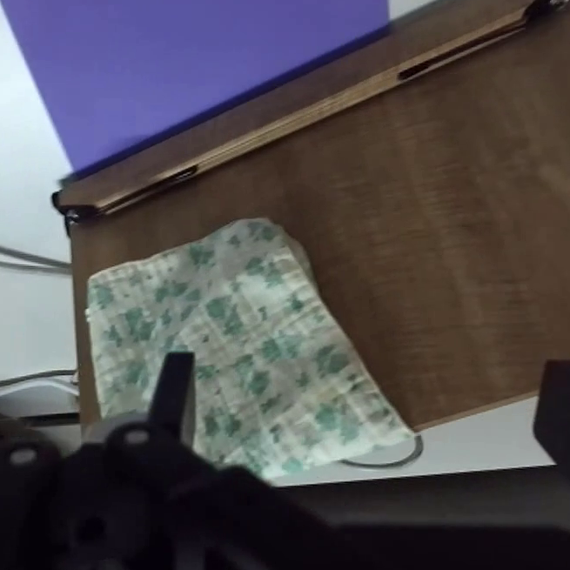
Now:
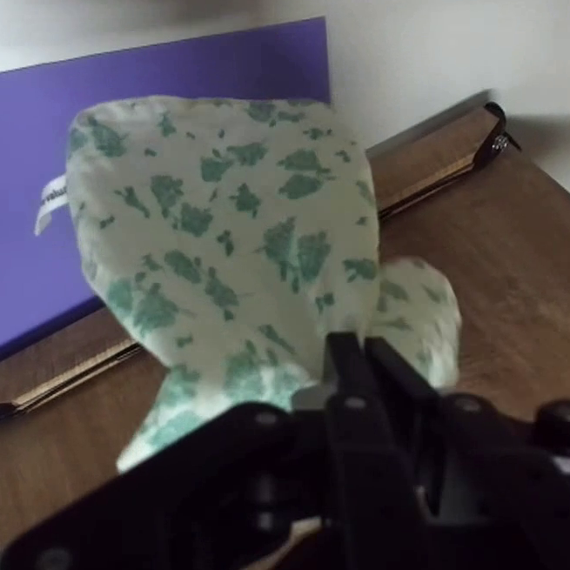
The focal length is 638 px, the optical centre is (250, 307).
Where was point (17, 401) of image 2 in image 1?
[98, 204]
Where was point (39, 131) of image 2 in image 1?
out of view
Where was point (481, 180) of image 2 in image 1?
[534, 38]
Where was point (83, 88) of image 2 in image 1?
out of view
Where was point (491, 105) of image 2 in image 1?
out of view
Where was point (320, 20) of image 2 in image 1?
out of view
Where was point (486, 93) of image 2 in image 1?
out of view
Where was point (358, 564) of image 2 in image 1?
on the gripper
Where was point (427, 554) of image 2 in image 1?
on the gripper
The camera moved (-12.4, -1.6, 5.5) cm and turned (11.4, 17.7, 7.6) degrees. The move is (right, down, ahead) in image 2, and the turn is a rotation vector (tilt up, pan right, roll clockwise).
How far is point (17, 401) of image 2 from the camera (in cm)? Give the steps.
In image 1: (98, 204)
Lens distortion: small
Without the rotation = (98, 204) rotated by (-11.4, -17.7, -7.6) degrees = (-138, 365)
Shift in x = -138 − 17 = -155 px
Pixels from centre = -138 − 250 = -388 px
Depth = (focal length × move right − pixels from centre × move ahead) ÷ shift = (638 × (-12.4) − (-388) × 5.5) ÷ (-155) = (-7911.2 − (-2134)) ÷ (-155) = -5777.2 ÷ (-155) = 37.3 cm
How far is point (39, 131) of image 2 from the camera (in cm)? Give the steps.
In image 1: out of view, so can't triangulate
Estimated depth ≈ 35.5 cm
